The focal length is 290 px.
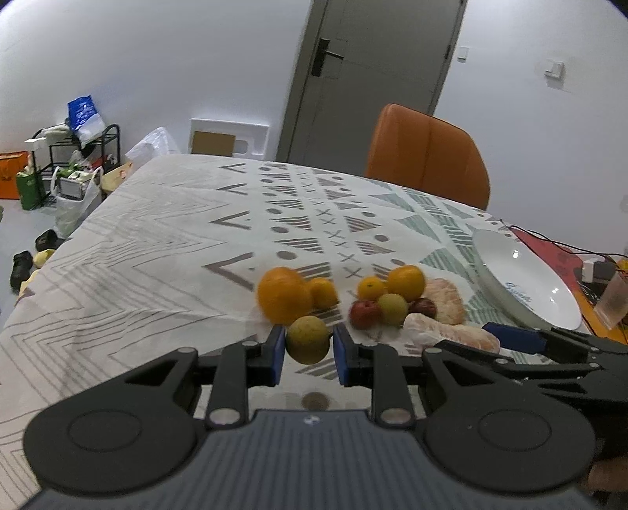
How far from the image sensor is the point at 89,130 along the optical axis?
1.147 m

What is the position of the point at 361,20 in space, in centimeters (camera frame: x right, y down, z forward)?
(27.8, -132.8, 117.9)

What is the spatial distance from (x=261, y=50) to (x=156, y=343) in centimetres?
161.2

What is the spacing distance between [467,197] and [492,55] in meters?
0.969

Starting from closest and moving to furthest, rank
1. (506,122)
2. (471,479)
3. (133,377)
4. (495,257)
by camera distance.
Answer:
(471,479) → (133,377) → (495,257) → (506,122)

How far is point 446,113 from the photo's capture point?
56.26 inches

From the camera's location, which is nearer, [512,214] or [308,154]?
[512,214]

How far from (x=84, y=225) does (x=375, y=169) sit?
621 millimetres

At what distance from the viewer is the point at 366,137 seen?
1623 millimetres

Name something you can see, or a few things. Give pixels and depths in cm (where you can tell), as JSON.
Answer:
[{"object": "large orange", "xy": [282, 294], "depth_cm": 19.7}, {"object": "orange chair", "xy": [428, 153], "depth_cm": 78.9}, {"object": "small box", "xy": [599, 270]}, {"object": "small yellow-green fruit", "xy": [308, 340], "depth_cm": 13.0}, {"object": "rack", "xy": [52, 155]}]

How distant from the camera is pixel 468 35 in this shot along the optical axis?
1.134 metres

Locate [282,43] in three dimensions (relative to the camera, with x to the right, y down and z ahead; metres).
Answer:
(-0.150, -1.168, 1.235)

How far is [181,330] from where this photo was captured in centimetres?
18.3

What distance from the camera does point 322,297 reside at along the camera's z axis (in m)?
0.230

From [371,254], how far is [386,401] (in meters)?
0.252

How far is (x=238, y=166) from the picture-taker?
0.439 meters

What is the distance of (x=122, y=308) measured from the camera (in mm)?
181

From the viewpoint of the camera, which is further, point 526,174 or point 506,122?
point 506,122
